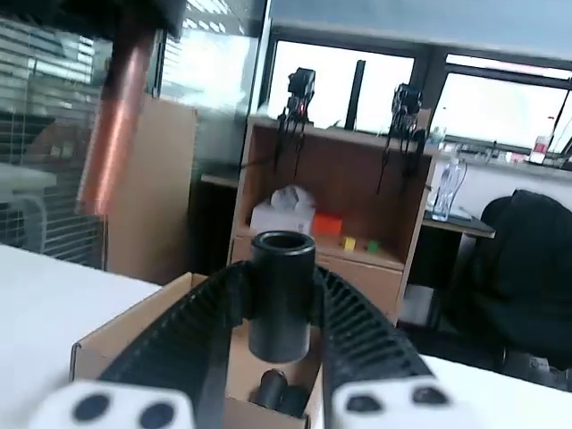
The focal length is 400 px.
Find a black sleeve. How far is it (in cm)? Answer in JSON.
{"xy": [282, 299], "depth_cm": 12.7}
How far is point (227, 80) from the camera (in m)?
2.070
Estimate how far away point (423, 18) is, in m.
2.597
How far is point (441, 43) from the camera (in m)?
2.614
